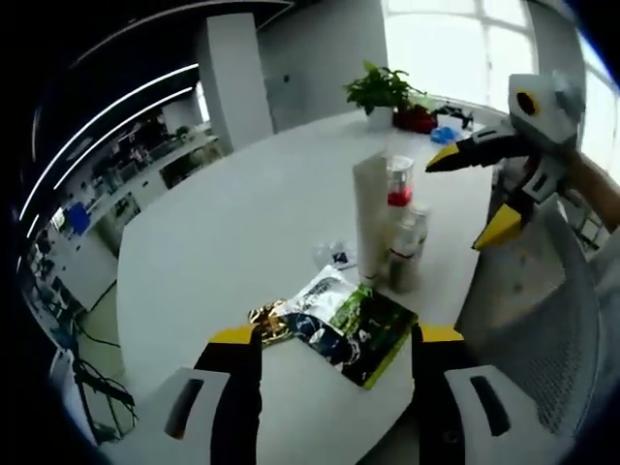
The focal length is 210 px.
Question: Does the camera see the potted plant at [381, 87] at a greater distance than the tall white tube at [370, 217]?
Answer: Yes

Question: Next: depth of pixel [353, 298] minus depth of the red collar at [398, 199]. (Unit: inches)
Answer: 2.1

Question: Find the distance between the round white table at [214, 242] and the camera. (Unit: inches)
Answer: 16.2

Question: Identify the one closer to the camera: pixel [343, 234] or pixel [290, 351].
Answer: pixel [290, 351]

